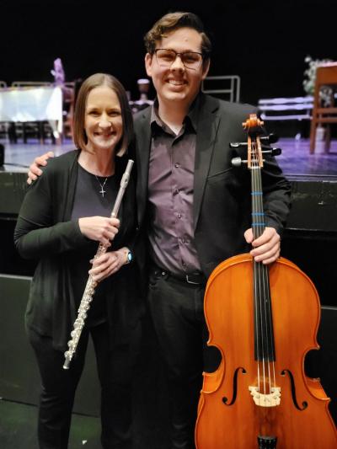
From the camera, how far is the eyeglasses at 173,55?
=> Approximately 196.2 centimetres
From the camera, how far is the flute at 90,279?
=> Approximately 193.9 centimetres
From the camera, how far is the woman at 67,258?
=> Approximately 204.4 centimetres
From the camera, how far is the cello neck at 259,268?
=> Approximately 183.3 centimetres
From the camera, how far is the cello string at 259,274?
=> Approximately 183.2 centimetres
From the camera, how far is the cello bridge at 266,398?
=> Approximately 178.9 centimetres
